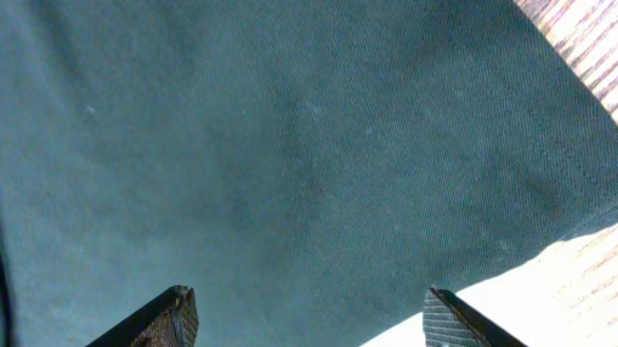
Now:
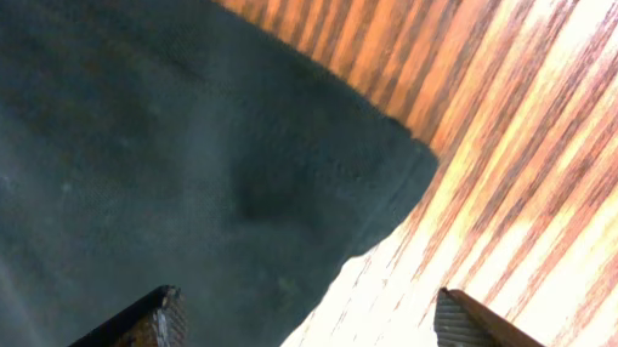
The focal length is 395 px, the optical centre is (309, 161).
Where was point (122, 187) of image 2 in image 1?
[397, 142]
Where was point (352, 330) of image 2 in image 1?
[516, 296]
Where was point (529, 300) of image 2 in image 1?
out of view
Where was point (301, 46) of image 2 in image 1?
[585, 83]
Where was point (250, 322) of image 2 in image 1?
[445, 265]
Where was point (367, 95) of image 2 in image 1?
out of view
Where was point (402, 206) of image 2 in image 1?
[607, 216]
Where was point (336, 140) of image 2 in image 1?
[584, 155]
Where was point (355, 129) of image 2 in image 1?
[602, 151]
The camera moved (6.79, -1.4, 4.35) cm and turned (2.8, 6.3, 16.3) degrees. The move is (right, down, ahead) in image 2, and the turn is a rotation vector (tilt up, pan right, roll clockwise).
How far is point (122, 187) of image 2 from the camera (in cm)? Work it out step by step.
Match in image 1: (397, 142)
Lens distortion: small
Corrected for the turn = (397, 142) rotated by (-2.8, -6.3, -16.3) degrees = (347, 144)
Disparity in x = 347 - 122 = 225 px
Pixels from centre = 347 - 309 = 38 px
Depth = (focal length * move right - pixels from centre * move ahead) / disparity = (395 * 6.79 - 38 * 4.35) / 225 = (2682.05 - 165.3) / 225 = 2516.75 / 225 = 11.2 cm
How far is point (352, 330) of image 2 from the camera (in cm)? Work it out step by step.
Match in image 1: (516, 296)
Lens distortion: small
Corrected for the turn = (516, 296) rotated by (-2.8, -6.3, -16.3) degrees = (497, 254)
Disparity in x = 497 - 352 = 145 px
Pixels from centre = 497 - 309 = 188 px
Depth = (focal length * move right - pixels from centre * move ahead) / disparity = (395 * 6.79 - 188 * 4.35) / 145 = (2682.05 - 817.8) / 145 = 1864.25 / 145 = 12.9 cm
